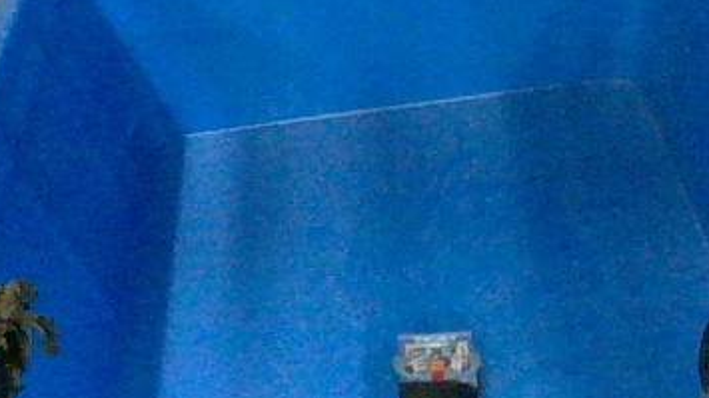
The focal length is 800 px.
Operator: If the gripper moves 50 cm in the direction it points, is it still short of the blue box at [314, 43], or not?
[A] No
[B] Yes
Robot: A
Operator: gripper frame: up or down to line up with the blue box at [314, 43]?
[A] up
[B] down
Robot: B
